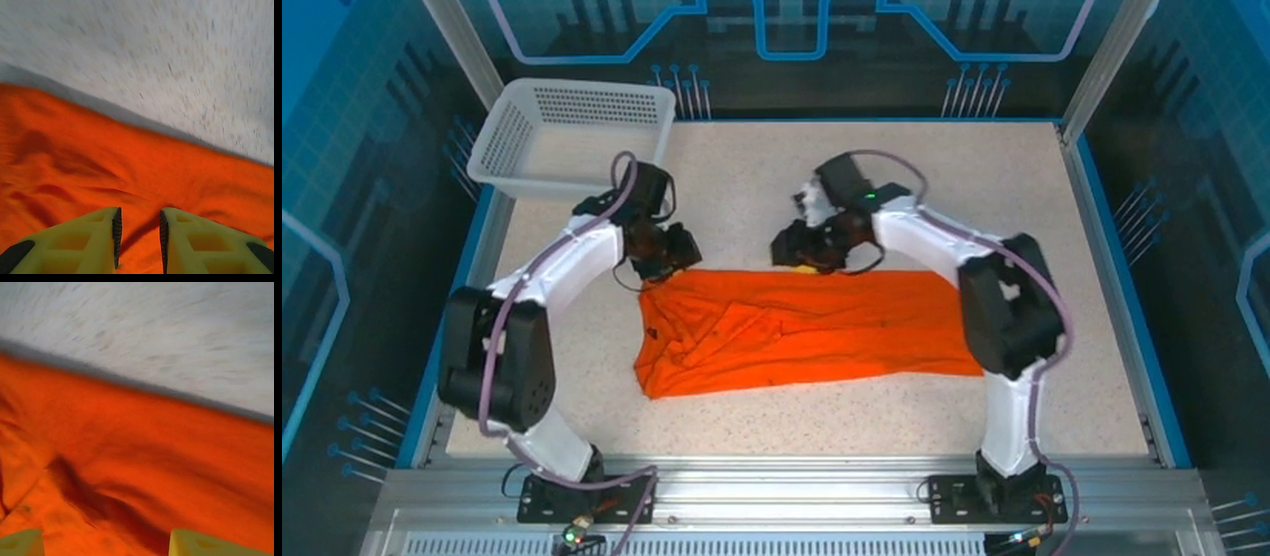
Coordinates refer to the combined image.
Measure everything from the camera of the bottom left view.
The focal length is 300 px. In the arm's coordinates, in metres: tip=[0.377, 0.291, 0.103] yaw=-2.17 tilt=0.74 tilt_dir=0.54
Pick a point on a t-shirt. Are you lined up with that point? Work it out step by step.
T-shirt: at (162, 467)
Where the gripper would land if it went straight down: (212, 472)
Error right in the picture ~ -0.030 m
Error up in the picture ~ -0.002 m
Picture right, in the arm's axes = (cos(yaw), sin(yaw)) = (cos(-2.17), sin(-2.17)) = (-0.564, -0.826)
Picture up, in the arm's axes = (-sin(yaw), cos(yaw)) = (0.826, -0.564)
Move = error right * picture right + error up * picture up = -0.030 * (-0.564, -0.826) + (-0.002) * (0.826, -0.564) = (0.015, 0.026) m
Target = tip + move = (0.377, 0.291) + (0.015, 0.026) = (0.392, 0.317) m
Length of the move = sqrt(0.015**2 + 0.026**2) = 0.030 m
Lined up (within 0.02 m)? 0.030 >= 0.02, so no
